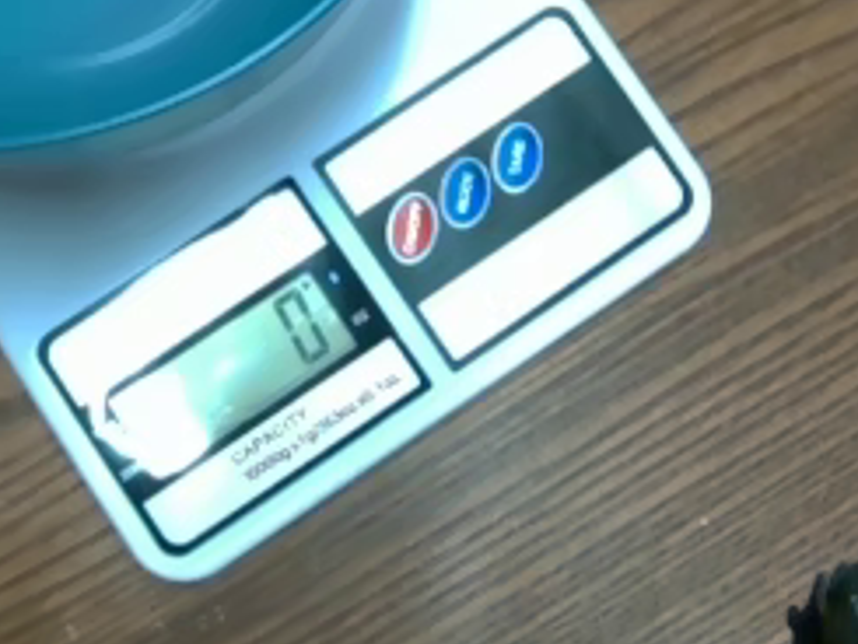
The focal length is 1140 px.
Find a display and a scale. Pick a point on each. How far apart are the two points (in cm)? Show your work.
Display: at (187, 404), depth ~ 24.6 cm
Scale: at (267, 285), depth ~ 24.9 cm
Difference in the image plane ~ 3.1 cm
Depth difference = 24.9 - 24.6 = 0.3 cm
Distance = sqrt(difference in the image plane**2 + depth difference**2) = sqrt(3.1**2 + 0.3**2) = 3.1 cm
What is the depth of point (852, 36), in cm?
27.7
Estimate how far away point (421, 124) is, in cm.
25.4
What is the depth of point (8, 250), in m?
0.25
